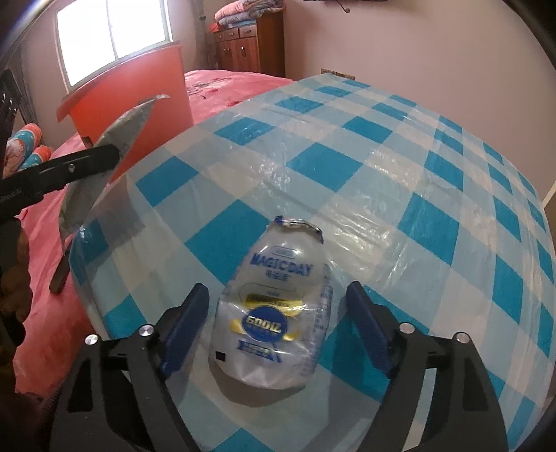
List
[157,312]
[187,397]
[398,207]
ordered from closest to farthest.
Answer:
[187,397]
[157,312]
[398,207]

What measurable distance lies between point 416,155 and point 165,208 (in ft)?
0.893

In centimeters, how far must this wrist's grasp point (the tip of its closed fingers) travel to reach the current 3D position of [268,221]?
4.9

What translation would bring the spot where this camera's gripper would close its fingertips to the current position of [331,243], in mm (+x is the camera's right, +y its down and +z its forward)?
(33, -28, 10)

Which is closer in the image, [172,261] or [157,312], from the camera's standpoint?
[157,312]

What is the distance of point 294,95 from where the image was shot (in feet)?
1.001

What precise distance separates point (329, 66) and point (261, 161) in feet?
5.772

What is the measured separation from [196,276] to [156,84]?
241 millimetres

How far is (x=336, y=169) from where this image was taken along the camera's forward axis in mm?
184

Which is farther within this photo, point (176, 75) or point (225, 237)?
point (176, 75)

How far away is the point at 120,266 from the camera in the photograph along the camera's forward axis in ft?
0.428

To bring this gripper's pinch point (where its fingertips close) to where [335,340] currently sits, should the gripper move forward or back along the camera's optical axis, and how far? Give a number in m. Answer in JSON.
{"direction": "back", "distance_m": 0.026}

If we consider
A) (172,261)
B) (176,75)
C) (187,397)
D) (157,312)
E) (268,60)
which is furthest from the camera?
(268,60)

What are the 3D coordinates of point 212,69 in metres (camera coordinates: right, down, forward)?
(-0.854, -2.037, 2.035)

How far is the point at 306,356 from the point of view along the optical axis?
76 mm

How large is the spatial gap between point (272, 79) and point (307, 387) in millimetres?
954

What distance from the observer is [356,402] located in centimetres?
8.0

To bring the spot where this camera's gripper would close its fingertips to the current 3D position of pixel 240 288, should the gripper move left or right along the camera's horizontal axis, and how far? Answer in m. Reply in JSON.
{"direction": "left", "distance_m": 0.019}

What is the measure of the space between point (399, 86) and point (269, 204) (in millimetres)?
1514

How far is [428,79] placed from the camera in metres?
0.821

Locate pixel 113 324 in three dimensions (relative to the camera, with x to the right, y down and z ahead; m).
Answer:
(-0.115, 0.065, 0.103)

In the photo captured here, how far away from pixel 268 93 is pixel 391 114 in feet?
0.679

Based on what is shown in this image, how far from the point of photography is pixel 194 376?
9.0 centimetres

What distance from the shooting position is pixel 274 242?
106 millimetres

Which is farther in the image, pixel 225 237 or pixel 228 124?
pixel 228 124

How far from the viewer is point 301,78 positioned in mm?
1638

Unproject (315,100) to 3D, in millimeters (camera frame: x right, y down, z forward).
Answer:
(56, -206, 291)
